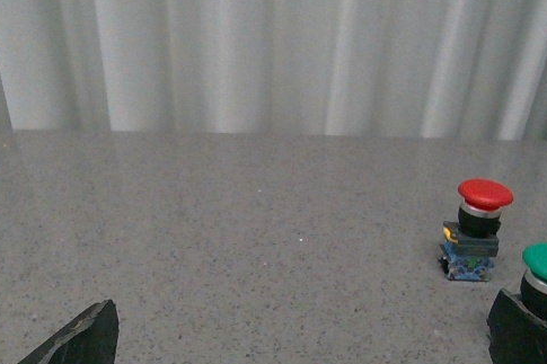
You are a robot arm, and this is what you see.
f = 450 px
The off-center distance of the red button from the gripper centerline is 16.2 cm to the right.
Projected onto the approach axis, the distance from the fingertips to the red button comes to 21.5 cm.
